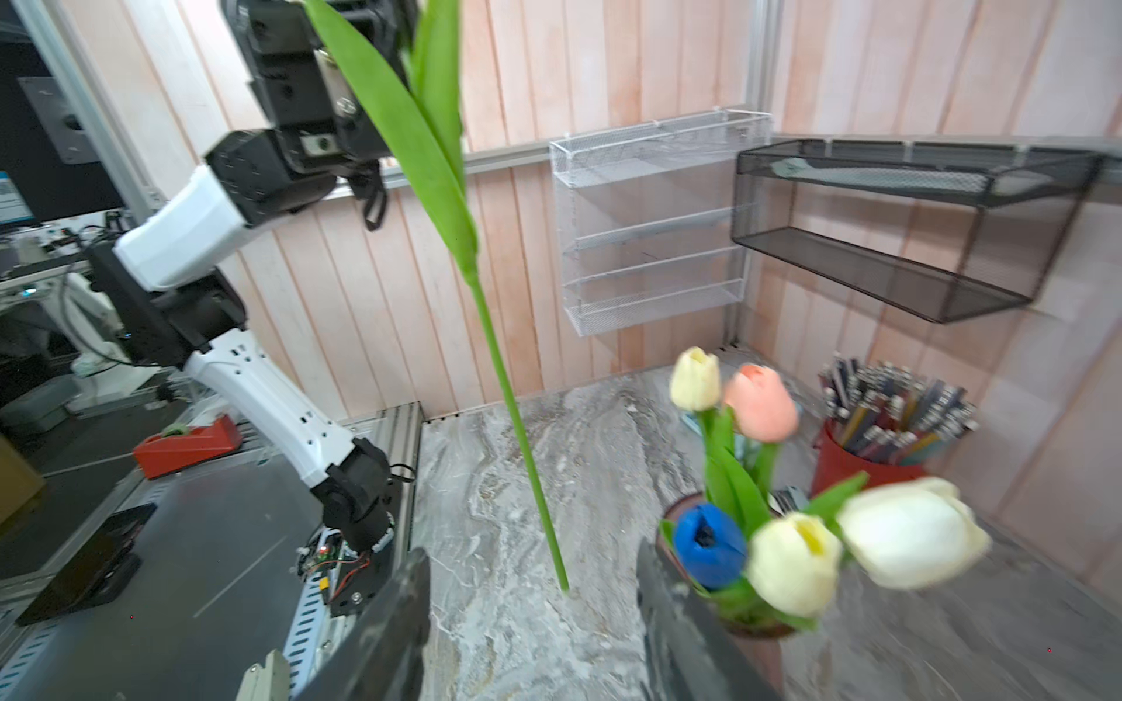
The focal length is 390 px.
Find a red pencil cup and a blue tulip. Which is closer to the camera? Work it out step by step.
Red pencil cup: at (839, 463), depth ≈ 45.7 cm
Blue tulip: at (710, 546), depth ≈ 17.8 cm
Depths: 17.8 < 45.7
Closer to the camera: blue tulip
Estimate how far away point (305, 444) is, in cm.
47.0
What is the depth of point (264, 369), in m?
0.461
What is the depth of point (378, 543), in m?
0.545
